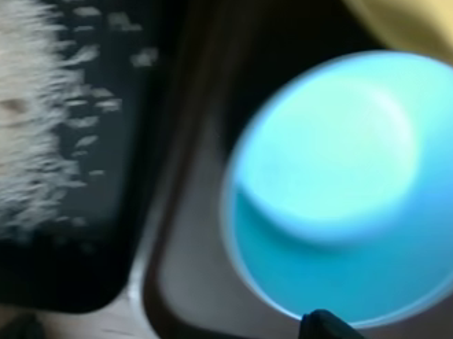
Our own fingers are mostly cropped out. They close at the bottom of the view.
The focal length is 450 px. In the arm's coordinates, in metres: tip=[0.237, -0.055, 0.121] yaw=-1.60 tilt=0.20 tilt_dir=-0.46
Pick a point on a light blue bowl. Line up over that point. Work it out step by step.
Light blue bowl: pixel (368, 181)
Going straight down, the gripper lands at: (146, 175)
Error right in the picture: about 0.113 m
Error up in the picture: about -0.005 m
Picture right, in the arm's axes = (cos(yaw), sin(yaw)) = (cos(-1.60), sin(-1.60)) = (-0.029, -1.000)
Picture up, in the arm's axes = (-sin(yaw), cos(yaw)) = (1.000, -0.029)
Move = error right * picture right + error up * picture up = 0.113 * (-0.029, -1.000) + (-0.005) * (1.000, -0.029) = (-0.008, -0.113) m
New position = tip + move = (0.237, -0.055) + (-0.008, -0.113) = (0.229, -0.168) m
Length of the move = sqrt((-0.008)^2 + (-0.113)^2) = 0.113 m
Lined up before moving (within 0.02 m)? 0.113 >= 0.02, so no
